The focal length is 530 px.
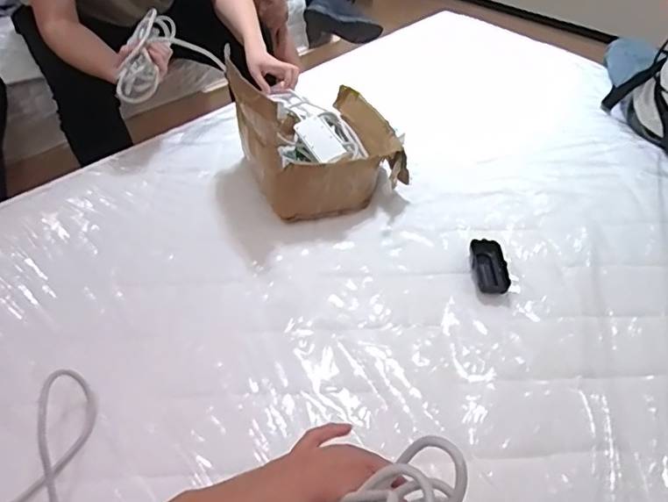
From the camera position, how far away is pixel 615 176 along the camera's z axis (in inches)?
42.39

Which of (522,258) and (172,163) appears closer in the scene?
(522,258)

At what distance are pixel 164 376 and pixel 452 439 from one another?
0.40m

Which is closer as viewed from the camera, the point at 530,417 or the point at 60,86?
the point at 530,417

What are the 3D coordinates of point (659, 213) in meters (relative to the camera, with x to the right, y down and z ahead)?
(0.621, -0.071, 1.011)

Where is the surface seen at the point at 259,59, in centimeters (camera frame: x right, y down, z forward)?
(-18.2, -47.2, 130.5)

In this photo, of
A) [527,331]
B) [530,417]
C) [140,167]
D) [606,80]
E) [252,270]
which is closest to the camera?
[530,417]

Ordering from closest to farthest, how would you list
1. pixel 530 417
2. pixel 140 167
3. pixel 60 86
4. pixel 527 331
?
pixel 530 417 → pixel 527 331 → pixel 140 167 → pixel 60 86

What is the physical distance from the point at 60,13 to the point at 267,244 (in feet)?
2.58

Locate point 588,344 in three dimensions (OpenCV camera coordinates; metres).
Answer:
(0.375, 0.138, 0.780)

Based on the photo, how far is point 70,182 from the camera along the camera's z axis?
1.05m

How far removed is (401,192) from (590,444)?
0.56 metres

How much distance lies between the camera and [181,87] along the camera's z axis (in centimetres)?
180.0

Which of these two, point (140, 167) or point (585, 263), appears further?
point (140, 167)

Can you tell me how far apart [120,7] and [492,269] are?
3.741 feet

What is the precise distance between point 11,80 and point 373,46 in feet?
3.28

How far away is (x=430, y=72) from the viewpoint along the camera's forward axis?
157.4 cm

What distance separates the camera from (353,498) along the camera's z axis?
0.41m

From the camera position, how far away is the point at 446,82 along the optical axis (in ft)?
5.11

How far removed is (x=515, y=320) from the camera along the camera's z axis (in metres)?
0.81

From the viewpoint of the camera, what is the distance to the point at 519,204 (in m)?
1.02

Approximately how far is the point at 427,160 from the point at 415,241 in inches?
10.71

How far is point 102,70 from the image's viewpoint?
1299mm
